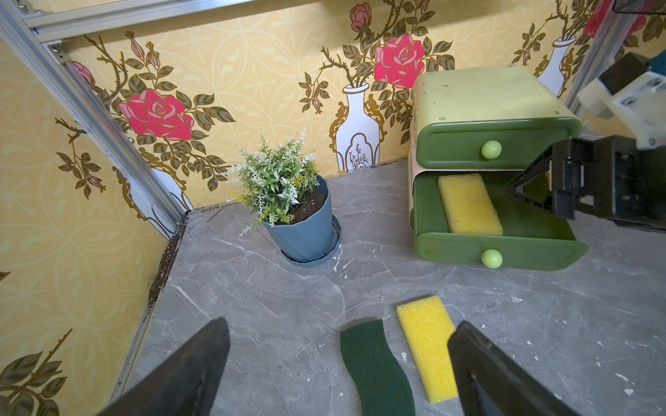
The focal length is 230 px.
Relative to the photo, should the pale green knob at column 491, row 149 be pushed down or up so it arrives at the yellow sponge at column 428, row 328?
Answer:
down
Does the green drawer at column 449, row 143 show up to the right of the hand in the frame? Answer yes or no.
Answer:
yes
left or right: gripper position relative to the yellow sponge in the image?
Answer:
left
